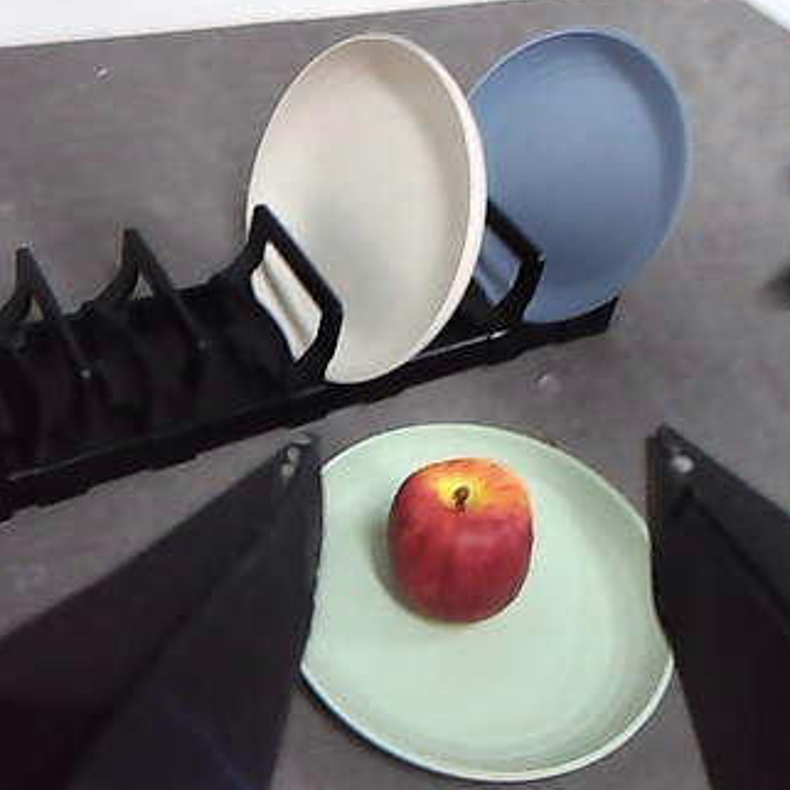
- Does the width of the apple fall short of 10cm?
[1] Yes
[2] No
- [1]
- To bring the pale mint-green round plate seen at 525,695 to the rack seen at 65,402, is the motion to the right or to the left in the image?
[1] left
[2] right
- [1]
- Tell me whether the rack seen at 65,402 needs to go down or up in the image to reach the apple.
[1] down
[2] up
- [1]
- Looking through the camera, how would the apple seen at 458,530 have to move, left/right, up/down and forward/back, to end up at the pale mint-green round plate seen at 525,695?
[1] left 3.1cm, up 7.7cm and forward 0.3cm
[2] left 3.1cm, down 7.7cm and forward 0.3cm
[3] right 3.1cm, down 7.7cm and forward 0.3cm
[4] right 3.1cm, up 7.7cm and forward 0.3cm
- [3]
